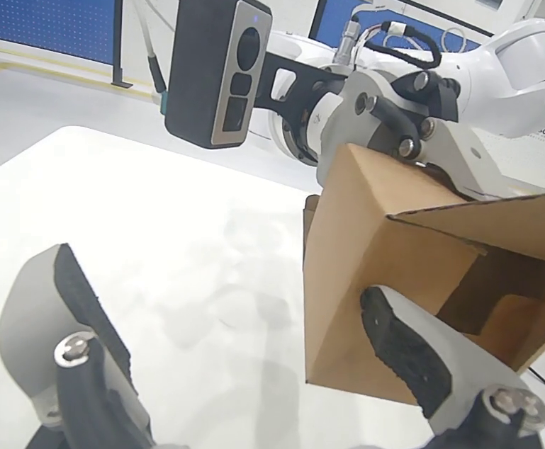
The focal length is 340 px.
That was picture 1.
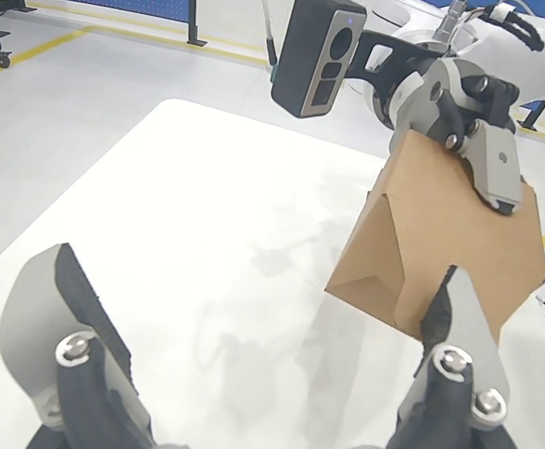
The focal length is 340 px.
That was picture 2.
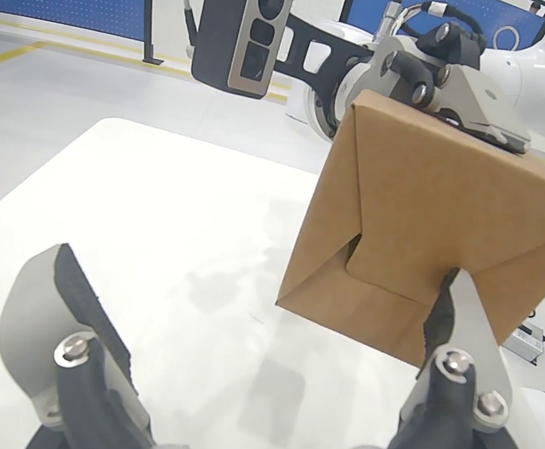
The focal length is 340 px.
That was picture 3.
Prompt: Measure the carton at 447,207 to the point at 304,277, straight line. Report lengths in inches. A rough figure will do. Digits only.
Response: 2

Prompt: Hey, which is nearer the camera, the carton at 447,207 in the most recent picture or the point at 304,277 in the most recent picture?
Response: carton at 447,207 in the most recent picture

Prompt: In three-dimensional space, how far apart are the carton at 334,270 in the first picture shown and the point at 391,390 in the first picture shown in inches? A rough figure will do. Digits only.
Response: 2

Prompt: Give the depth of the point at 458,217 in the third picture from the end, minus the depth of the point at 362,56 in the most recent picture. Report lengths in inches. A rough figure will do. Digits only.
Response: -6

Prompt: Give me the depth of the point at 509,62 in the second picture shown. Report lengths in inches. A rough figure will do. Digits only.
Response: 12

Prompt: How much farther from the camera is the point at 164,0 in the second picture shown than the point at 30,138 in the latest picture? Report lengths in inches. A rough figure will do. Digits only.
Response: 42

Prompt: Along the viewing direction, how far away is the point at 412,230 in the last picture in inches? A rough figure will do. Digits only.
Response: 4

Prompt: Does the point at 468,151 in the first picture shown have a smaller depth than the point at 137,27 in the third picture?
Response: Yep.

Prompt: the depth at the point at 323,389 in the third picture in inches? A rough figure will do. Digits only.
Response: 11

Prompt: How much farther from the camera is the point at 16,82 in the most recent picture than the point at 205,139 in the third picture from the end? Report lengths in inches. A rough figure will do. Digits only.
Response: 72

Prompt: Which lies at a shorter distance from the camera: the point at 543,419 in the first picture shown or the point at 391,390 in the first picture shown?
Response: point at 543,419 in the first picture shown

